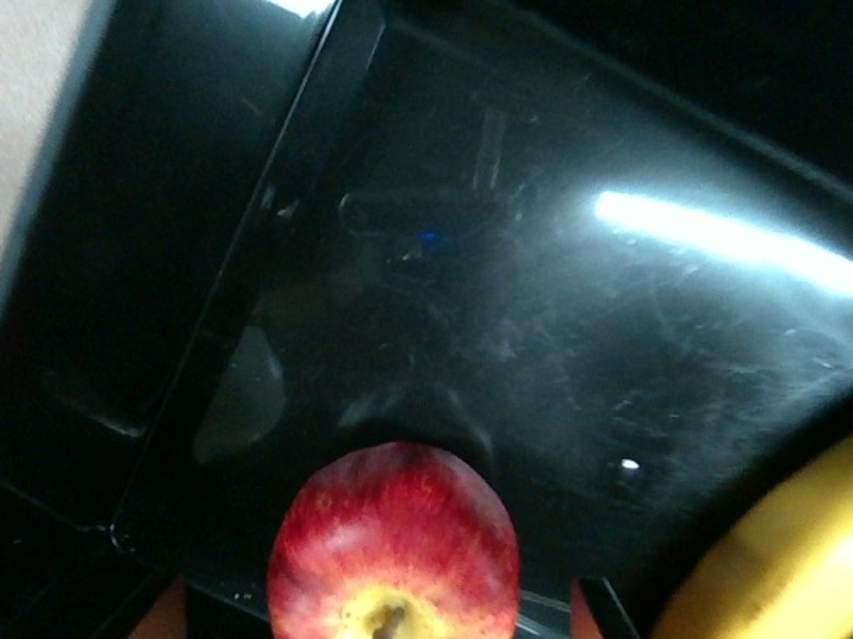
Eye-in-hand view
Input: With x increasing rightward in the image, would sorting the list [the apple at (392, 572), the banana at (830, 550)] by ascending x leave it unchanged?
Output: yes
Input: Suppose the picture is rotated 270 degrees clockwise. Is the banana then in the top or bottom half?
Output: top
